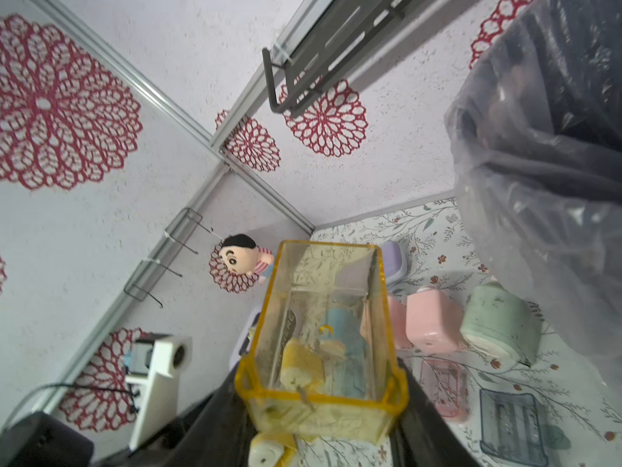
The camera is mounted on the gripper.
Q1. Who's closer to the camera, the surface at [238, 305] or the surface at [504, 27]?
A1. the surface at [504, 27]

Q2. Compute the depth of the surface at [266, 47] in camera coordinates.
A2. 49.5 centimetres

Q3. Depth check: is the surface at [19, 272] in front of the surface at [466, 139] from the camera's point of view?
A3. no

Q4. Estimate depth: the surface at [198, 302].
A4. 75.8 centimetres

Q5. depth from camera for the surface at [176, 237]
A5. 73.4 centimetres

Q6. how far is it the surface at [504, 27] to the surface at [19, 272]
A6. 95.5 centimetres

